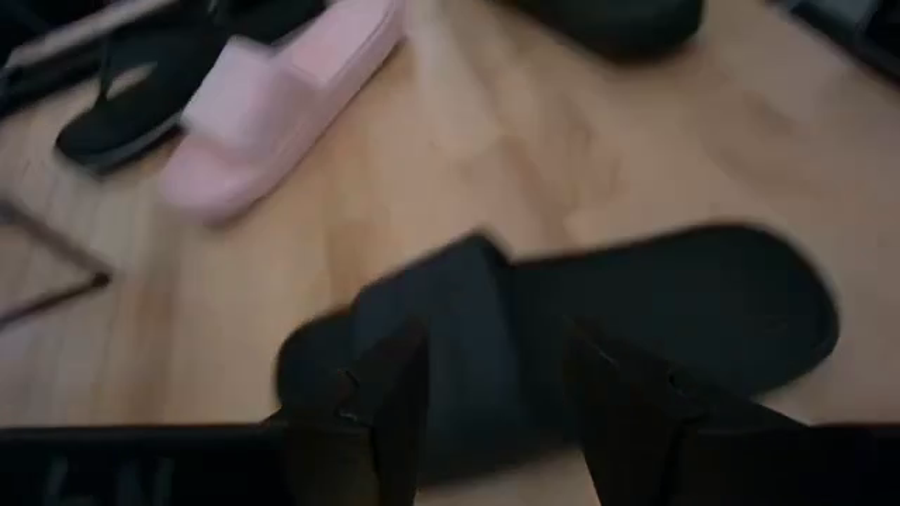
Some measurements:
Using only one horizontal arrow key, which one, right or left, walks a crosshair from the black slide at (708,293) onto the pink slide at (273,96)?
left
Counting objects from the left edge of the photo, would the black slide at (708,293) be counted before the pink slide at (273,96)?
no
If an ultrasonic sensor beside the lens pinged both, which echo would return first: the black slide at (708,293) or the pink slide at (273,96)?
the black slide
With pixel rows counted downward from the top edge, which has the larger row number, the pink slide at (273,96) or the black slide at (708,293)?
the black slide
